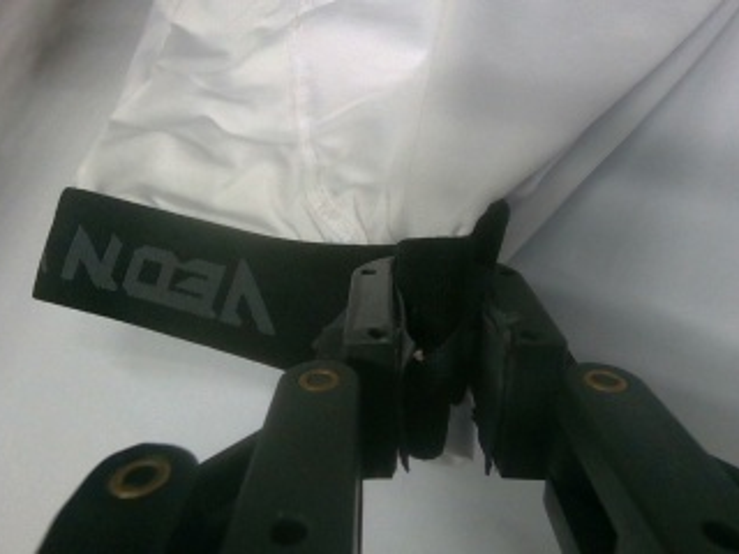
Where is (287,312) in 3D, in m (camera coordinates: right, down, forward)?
(-0.020, 0.009, 0.127)

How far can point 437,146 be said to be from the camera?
12.0 centimetres

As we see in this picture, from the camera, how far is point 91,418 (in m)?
0.179

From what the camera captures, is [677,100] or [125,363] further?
[125,363]

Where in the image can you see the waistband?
(158, 287)

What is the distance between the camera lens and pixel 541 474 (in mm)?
77

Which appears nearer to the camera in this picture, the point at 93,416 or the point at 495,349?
the point at 495,349

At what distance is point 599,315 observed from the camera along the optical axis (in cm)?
12.4

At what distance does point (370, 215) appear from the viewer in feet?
0.423

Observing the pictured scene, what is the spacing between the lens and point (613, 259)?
12.6cm

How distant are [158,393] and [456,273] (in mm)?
125

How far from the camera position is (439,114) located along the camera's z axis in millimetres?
124

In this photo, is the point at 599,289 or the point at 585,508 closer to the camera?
the point at 585,508

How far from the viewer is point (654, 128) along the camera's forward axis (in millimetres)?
120

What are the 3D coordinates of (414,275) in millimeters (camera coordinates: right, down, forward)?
(8, 0, 90)

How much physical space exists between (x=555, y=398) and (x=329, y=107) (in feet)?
0.369

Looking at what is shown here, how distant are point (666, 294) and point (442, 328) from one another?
67 millimetres

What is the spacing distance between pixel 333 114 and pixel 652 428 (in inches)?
4.76
